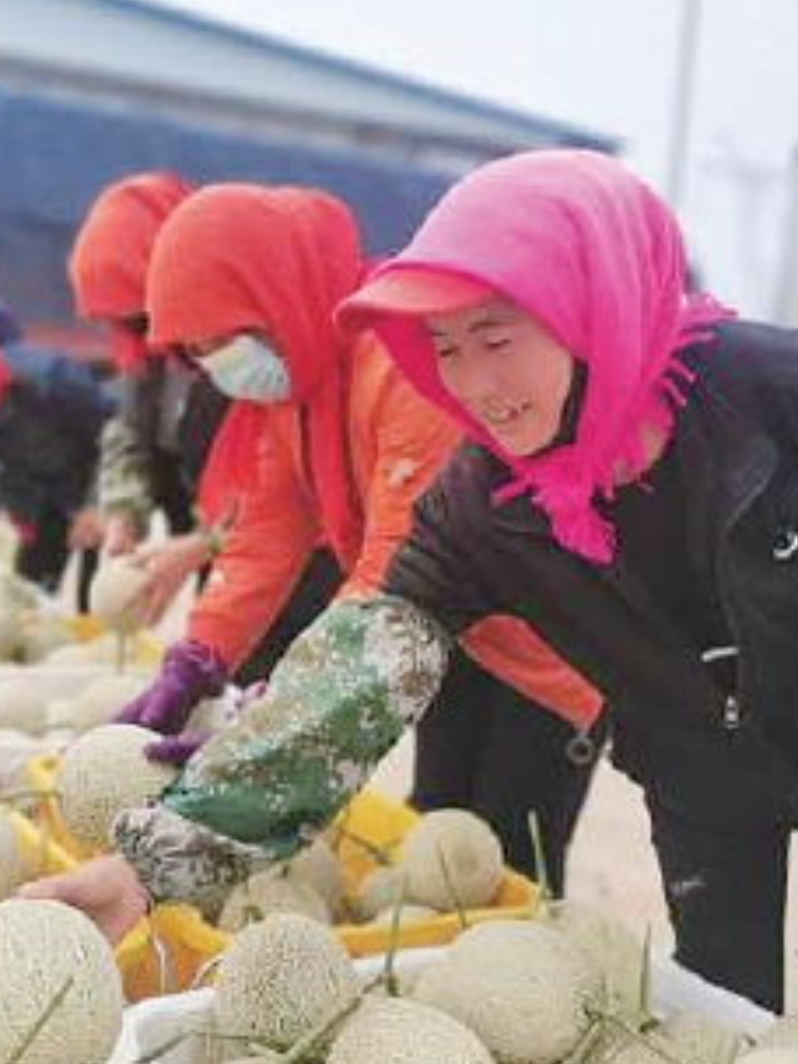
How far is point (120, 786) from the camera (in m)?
2.188
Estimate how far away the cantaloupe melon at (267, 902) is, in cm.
205.3
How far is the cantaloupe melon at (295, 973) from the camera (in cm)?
164.2
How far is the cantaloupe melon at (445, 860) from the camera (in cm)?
213.5
